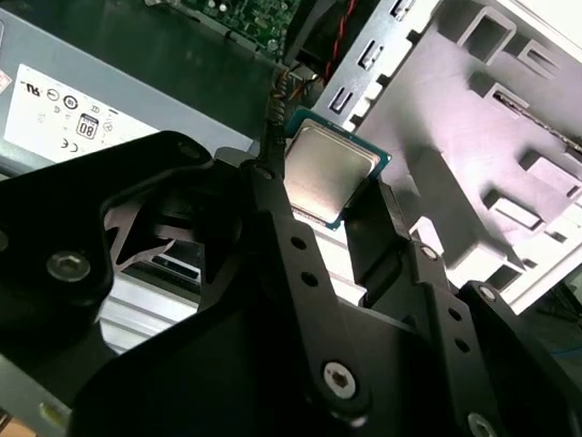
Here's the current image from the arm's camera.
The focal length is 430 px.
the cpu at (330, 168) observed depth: 151mm.
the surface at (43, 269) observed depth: 65mm.
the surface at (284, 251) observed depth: 87mm.
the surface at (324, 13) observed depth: 172mm.
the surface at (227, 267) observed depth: 103mm.
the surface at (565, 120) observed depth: 353mm.
